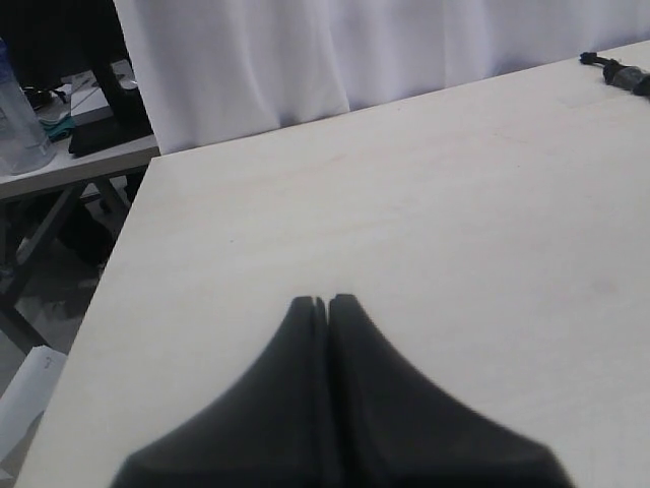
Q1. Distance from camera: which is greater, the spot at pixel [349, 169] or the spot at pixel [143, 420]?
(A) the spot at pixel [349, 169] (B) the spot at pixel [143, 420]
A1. A

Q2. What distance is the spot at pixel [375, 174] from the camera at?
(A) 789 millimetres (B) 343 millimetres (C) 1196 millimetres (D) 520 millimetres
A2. D

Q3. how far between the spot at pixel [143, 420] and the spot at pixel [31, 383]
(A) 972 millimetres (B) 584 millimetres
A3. B

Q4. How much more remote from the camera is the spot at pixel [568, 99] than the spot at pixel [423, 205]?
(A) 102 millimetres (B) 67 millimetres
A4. A

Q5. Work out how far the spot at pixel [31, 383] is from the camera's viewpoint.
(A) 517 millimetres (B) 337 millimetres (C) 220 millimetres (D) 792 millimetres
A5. D

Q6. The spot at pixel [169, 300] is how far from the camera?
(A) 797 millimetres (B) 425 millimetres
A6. B

